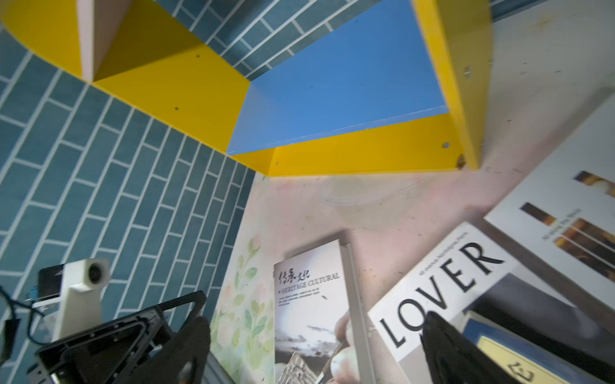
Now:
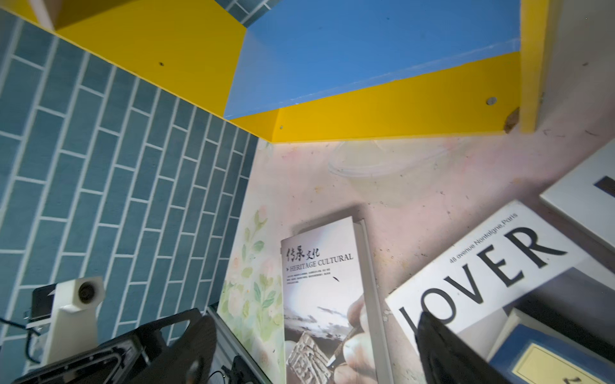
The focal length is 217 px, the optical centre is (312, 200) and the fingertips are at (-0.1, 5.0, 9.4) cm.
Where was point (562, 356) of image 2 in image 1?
[505, 345]
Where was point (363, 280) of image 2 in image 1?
[348, 297]
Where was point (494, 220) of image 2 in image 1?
[451, 238]
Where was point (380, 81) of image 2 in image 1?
[357, 128]
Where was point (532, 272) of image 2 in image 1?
[481, 279]
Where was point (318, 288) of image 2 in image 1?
[308, 308]
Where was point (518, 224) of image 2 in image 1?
[468, 240]
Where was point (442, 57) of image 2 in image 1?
[399, 115]
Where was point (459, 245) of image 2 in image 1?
[425, 260]
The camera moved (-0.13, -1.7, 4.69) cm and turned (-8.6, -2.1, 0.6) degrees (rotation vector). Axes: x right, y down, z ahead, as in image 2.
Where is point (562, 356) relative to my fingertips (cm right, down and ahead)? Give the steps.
Match in image 1: (505, 345)
Lens distortion: small
With the camera's turn undone = (505, 345) rotated by (8.6, 2.1, -0.6) degrees = (504, 304)
Parallax in x = 504 - 562 = -58 px
Pixels from centre = 504 - 312 = 192 px
Depth = (focal length × move right - pixels from centre × move ahead) / parallax = (217 × (-0.13) - 192 × 4.69) / (-58) = (-28.21 - 900.48) / (-58) = -928.69 / (-58) = 16.0 cm
Right of the camera ≈ 18.6 cm
Down from the camera ≈ 10.8 cm
Offset = (right, down, depth) - fingertips = (18.6, 10.8, 16.0) - (-0.1, 5.0, 9.4) = (18.7, 5.8, 6.6) cm
Between the fingers? no
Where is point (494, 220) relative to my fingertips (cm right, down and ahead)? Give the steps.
Match in image 1: (451, 238)
Lens distortion: small
With the camera's turn undone = (451, 238) rotated by (8.6, 2.1, -0.6) degrees = (461, 204)
Parallax in x = 461 - 494 = -33 px
Pixels from centre = 461 - 312 = 149 px
Depth = (focal length × move right - pixels from centre × move ahead) / parallax = (217 × (-0.13) - 149 × 4.69) / (-33) = (-28.21 - 698.81) / (-33) = -727.02 / (-33) = 22.0 cm
Right of the camera ≈ 18.4 cm
Down from the camera ≈ 1.8 cm
Offset = (right, down, depth) - fingertips = (18.4, 1.8, 22.0) - (-0.1, 5.0, 9.4) = (18.5, -3.2, 12.6) cm
Between the fingers? no
